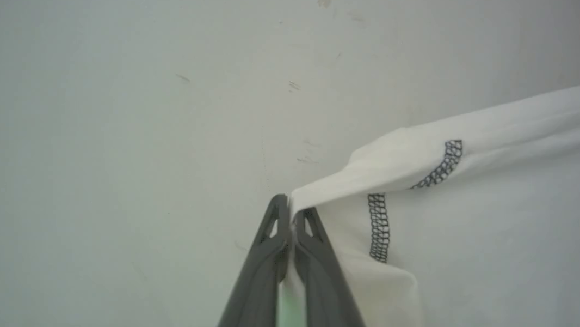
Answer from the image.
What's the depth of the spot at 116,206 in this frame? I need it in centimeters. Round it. 34
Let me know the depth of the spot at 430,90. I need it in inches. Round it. 14
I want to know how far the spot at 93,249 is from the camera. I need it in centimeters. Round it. 35
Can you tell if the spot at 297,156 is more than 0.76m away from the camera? No
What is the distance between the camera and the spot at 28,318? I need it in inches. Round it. 14
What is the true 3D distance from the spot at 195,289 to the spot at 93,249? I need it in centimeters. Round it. 14
